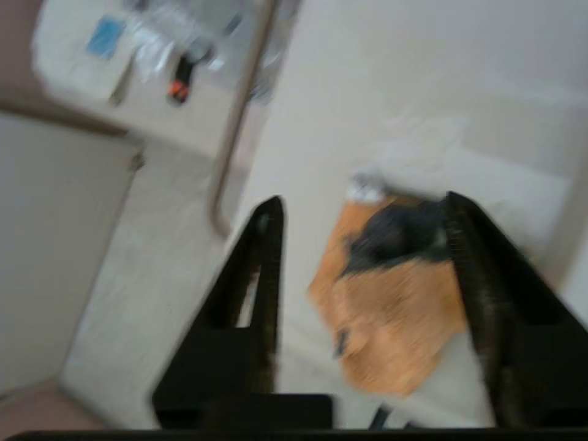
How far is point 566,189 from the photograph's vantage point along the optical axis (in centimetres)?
22.8

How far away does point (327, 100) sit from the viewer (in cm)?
29.9

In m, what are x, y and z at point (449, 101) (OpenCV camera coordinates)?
(0.105, -0.080, 0.261)

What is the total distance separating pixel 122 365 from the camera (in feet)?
4.913

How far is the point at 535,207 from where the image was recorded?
0.774ft

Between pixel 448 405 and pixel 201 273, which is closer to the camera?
pixel 448 405

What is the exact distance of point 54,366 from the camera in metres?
1.555

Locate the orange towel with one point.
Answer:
(392, 318)

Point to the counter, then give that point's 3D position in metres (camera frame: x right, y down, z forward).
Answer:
(487, 122), at (0.127, -0.064, 0.250)

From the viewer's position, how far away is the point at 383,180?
279 mm

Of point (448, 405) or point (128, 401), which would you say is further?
point (128, 401)

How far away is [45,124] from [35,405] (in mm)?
1054

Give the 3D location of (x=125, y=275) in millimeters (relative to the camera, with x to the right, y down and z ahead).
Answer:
(-605, 201, 1493)

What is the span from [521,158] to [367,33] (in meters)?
0.140

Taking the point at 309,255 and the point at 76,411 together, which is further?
the point at 76,411

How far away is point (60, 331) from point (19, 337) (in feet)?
0.461

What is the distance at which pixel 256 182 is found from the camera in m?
0.324

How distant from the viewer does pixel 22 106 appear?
1090mm

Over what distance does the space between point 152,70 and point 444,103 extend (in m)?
0.769
